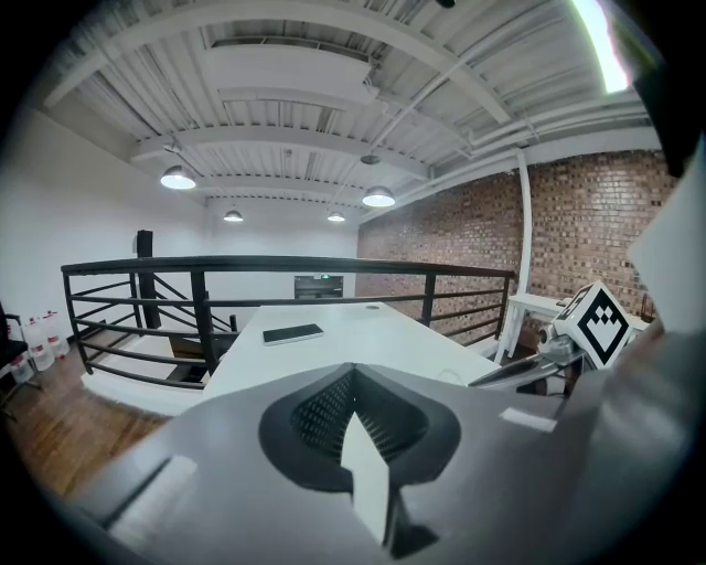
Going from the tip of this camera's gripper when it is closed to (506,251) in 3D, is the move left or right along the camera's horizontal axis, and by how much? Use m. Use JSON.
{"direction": "right", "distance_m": 2.067}

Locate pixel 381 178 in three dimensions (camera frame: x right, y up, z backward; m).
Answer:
(0.712, 2.587, -3.727)

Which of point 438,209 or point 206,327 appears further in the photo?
point 438,209

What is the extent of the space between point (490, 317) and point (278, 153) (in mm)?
4707

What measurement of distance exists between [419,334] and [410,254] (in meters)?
3.486

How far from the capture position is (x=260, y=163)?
2978mm

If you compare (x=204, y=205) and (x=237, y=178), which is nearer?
(x=237, y=178)

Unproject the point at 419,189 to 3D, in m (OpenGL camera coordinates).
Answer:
(1.407, 1.945, -3.088)

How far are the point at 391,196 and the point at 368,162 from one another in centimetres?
61.0

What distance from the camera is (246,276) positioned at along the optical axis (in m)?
4.837

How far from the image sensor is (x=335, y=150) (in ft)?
7.303

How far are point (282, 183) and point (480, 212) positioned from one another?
14.373 feet

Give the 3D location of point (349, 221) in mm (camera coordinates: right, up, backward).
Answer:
(-129, 2308, -6103)

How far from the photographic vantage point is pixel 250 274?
16.062 ft

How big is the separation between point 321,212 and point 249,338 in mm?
5972

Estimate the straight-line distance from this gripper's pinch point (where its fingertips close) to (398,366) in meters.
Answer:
0.269

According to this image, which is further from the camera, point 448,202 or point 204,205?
point 204,205

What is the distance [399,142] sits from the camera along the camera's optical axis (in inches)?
90.36

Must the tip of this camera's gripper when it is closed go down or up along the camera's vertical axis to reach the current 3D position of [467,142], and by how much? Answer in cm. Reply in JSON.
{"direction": "up", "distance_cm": 195.7}

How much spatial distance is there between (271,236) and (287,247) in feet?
2.133

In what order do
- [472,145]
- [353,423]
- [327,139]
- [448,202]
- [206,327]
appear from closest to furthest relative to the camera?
[353,423]
[206,327]
[472,145]
[327,139]
[448,202]

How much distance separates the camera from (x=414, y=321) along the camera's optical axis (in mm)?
596

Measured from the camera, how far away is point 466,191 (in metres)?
2.245

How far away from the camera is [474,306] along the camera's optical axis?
7.319 ft

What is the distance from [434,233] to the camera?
300.2 cm

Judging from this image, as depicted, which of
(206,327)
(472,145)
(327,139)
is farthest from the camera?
(327,139)

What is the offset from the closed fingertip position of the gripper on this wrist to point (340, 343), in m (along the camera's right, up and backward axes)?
(-0.040, -0.110, -0.312)
